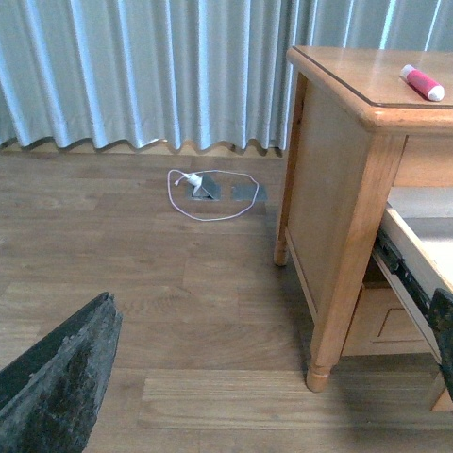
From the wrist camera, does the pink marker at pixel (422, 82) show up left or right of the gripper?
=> Right.
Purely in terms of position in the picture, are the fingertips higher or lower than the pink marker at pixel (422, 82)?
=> The fingertips are lower in the picture.
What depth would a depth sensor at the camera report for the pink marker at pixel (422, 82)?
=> Its depth is about 0.413 m.
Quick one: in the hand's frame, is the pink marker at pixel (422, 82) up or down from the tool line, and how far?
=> That's 0.006 m up, gripper frame.
